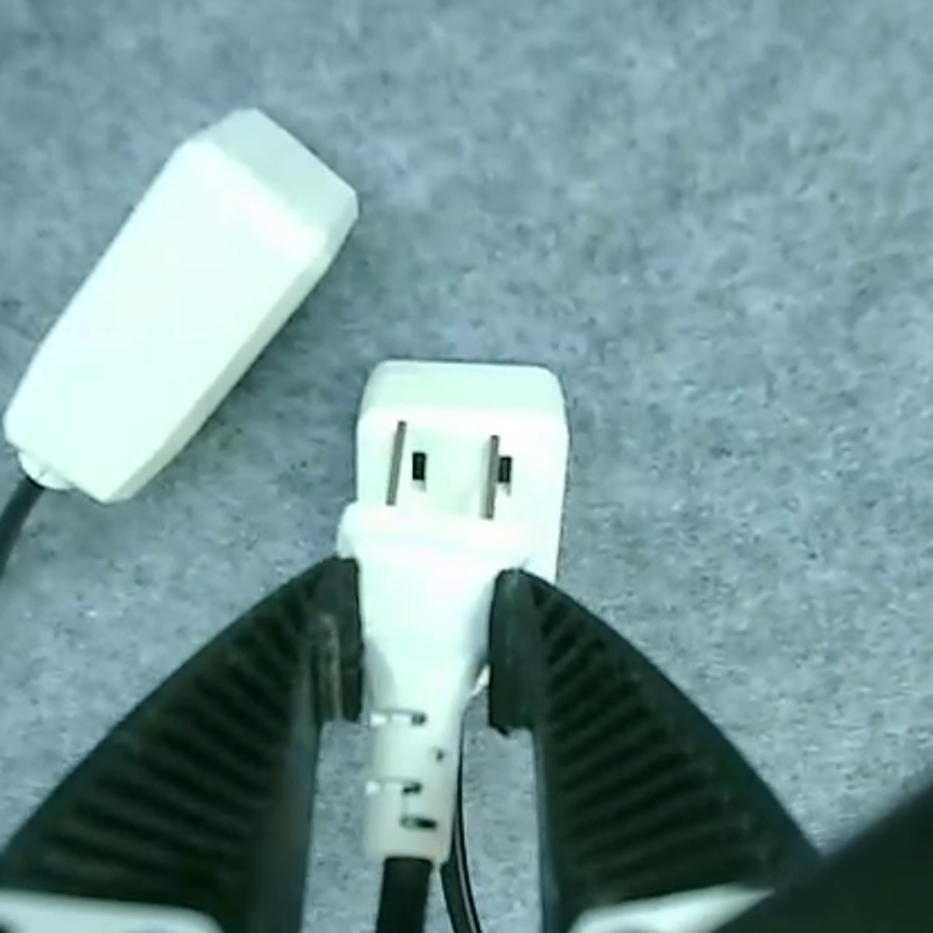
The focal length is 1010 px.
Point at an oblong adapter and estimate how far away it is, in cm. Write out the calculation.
Position in the image: (178, 308)
Edge pixels: (99, 262), (250, 367)
Apparent span = √((250 - 99)² + (367 - 262)²) = 184 px
True span ≈ 2.1 cm
Depth = focal length × true span / apparent span = 1010 × 2.1 / 184 = 11.5 cm
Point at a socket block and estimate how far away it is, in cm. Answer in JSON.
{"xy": [463, 416], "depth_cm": 14.1}
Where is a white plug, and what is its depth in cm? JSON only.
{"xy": [418, 673], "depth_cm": 13.0}
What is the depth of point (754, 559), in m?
0.171
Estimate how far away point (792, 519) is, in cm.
16.7
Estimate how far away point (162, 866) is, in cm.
8.1
